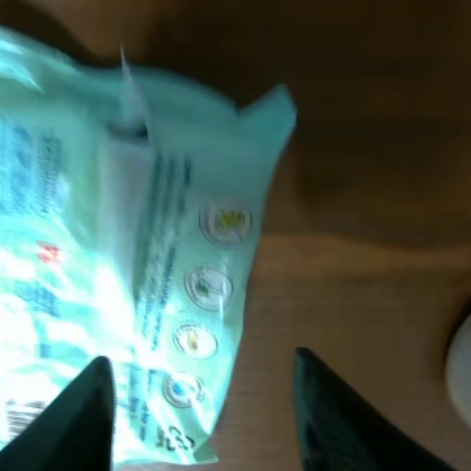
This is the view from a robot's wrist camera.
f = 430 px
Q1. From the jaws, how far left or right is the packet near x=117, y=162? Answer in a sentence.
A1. Compared with the fingertips, the packet near x=117, y=162 sits off to the side by 2.1 centimetres to the left.

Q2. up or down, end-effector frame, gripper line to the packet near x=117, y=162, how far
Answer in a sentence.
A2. Looking through the wrist camera, the vertical separation between the gripper's forward line and the packet near x=117, y=162 is 4.1 centimetres up.

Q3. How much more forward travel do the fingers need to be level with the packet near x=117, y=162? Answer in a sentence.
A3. The approach-axis offset between the TCP and the packet near x=117, y=162 is 3.9 centimetres.

